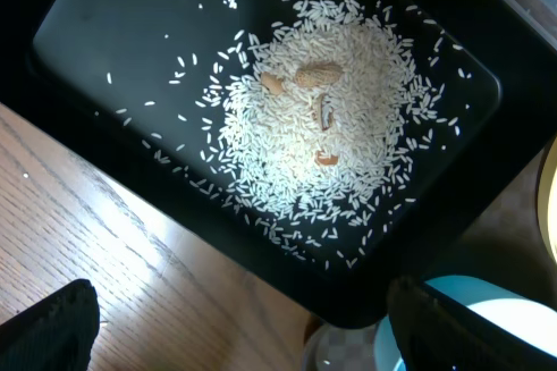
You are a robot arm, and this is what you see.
Operator: With depth held fixed, what translation aligns the gripper with the black tray @ (518, 98) (cm)? Format: JSON Positive means left and down.
Robot: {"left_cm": -16, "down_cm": -1}
Operator: Is the black tray @ (518, 98) beyond where the jaws end up after a 7 cm advance along their pointing direction? Format: JSON
Robot: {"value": true}
